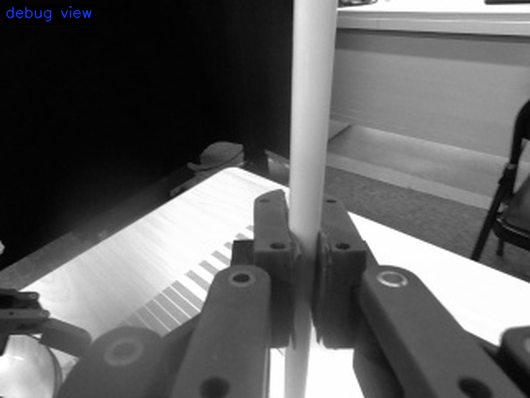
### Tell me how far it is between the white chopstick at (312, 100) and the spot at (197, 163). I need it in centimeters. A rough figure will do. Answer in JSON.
{"value_cm": 178}

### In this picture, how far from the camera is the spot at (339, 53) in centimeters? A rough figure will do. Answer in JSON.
{"value_cm": 161}

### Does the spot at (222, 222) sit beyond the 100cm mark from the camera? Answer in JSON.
{"value": false}

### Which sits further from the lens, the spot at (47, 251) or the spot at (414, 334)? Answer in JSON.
{"value": "spot at (47, 251)"}

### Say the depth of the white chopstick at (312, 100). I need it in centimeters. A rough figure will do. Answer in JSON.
{"value_cm": 7}

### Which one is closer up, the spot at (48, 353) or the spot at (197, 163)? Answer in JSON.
{"value": "spot at (48, 353)"}

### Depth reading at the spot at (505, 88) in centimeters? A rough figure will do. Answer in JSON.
{"value_cm": 125}

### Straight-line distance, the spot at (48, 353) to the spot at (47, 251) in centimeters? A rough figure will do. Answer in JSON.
{"value_cm": 128}

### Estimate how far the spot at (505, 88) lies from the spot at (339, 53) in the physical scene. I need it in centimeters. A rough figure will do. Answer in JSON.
{"value_cm": 67}

